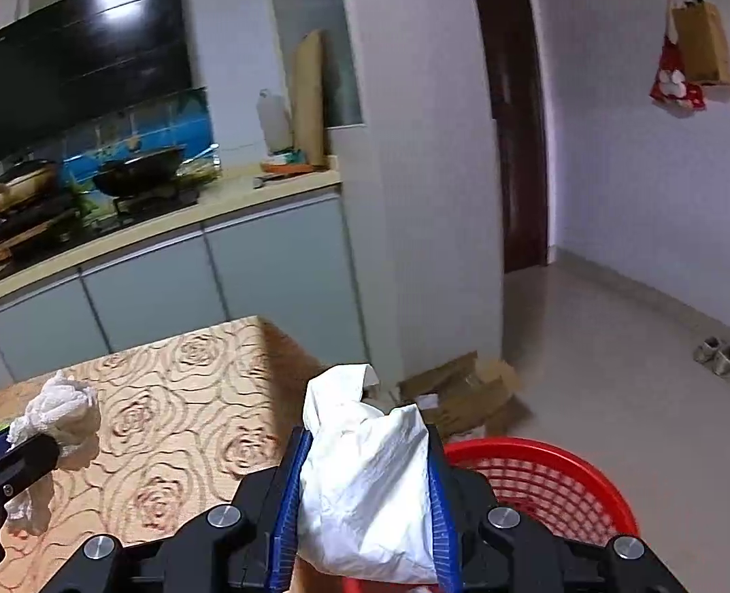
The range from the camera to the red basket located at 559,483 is 287 millimeters.
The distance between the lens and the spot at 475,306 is 1091 millimeters.
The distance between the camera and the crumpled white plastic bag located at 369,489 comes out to 92 millimeters.
